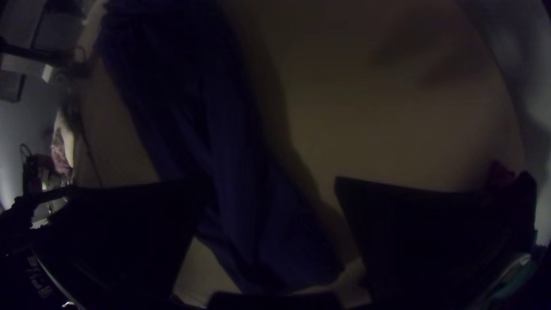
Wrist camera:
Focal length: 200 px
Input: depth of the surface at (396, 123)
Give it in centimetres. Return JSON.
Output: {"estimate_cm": 18.6}
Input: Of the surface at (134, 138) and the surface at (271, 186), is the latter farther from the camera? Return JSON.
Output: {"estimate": false}
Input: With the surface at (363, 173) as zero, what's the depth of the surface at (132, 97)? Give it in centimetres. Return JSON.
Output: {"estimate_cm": 4.9}
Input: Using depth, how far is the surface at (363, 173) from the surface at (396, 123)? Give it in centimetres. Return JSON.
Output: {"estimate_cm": 6.6}
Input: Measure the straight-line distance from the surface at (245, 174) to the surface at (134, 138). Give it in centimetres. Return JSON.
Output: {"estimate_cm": 22.7}
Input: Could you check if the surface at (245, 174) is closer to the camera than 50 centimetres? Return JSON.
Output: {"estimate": true}
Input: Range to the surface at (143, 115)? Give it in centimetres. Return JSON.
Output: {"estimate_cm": 24.1}
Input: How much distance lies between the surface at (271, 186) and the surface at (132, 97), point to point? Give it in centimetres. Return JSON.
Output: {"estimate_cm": 25.0}
